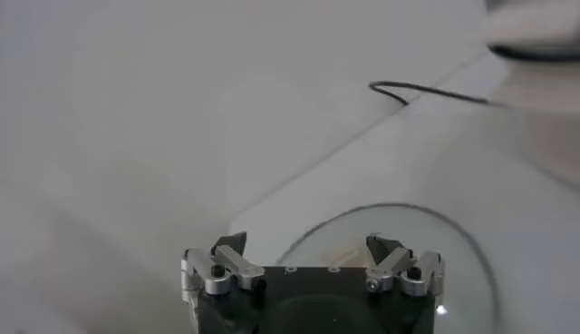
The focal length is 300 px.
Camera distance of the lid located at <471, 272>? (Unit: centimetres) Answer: ~28.0 centimetres
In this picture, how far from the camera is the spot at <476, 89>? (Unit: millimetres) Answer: ~540 millimetres
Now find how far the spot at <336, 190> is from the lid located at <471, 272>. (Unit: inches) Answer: ~10.4 inches
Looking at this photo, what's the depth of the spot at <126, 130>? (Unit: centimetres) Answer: ~55.7 centimetres
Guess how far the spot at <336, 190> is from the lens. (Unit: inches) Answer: ~20.5 inches
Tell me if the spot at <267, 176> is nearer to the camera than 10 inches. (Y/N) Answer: N
